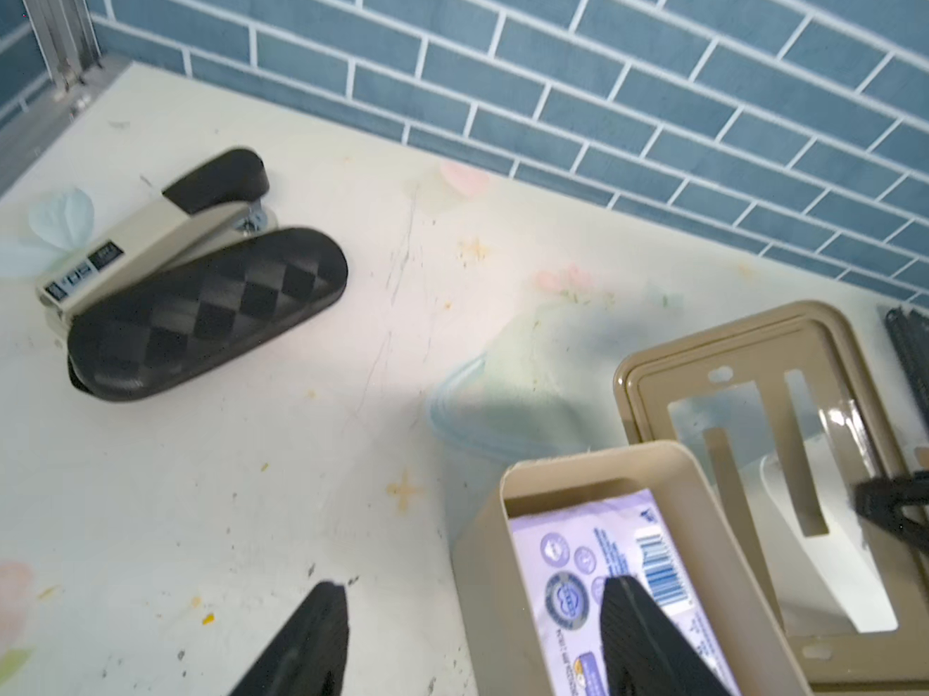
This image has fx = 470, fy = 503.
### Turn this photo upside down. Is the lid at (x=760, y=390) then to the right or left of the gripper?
left

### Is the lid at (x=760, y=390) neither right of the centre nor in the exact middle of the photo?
no

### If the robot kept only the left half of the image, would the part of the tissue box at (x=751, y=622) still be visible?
no

